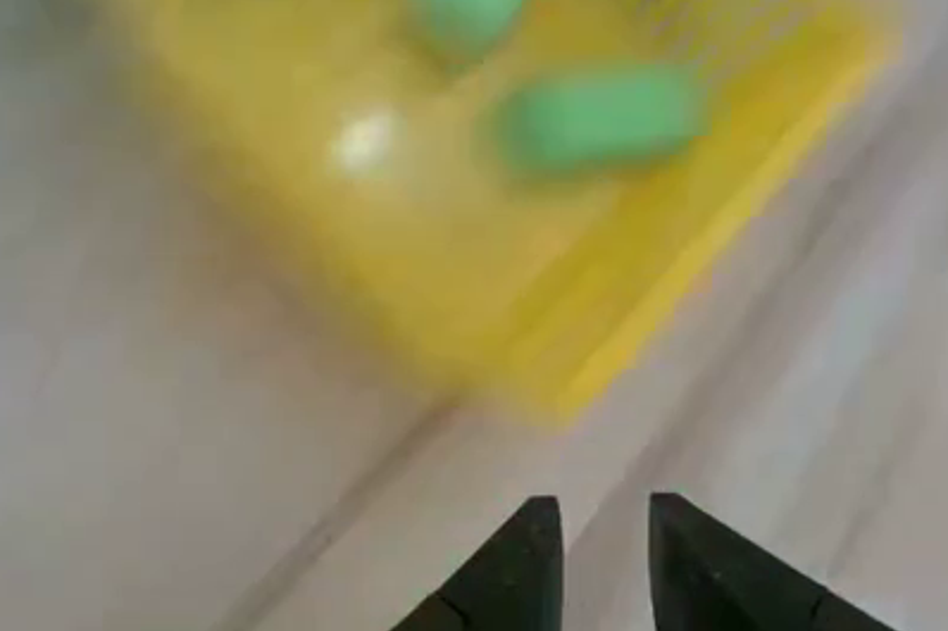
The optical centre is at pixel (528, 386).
> If the camera's axes are x forward, y left, z up, what are the coordinates of the green Ticonderoga eraser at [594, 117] relative to the camera, in centimetres?
19.1, -1.6, 6.7
